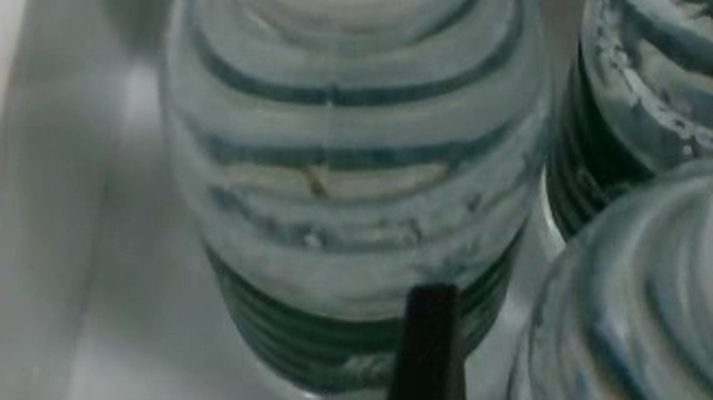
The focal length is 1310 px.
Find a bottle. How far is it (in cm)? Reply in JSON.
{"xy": [355, 81], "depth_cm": 16.2}
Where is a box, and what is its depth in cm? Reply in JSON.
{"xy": [85, 348], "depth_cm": 29.8}
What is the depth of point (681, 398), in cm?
15.1
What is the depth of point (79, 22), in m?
0.28
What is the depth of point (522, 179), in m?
0.20
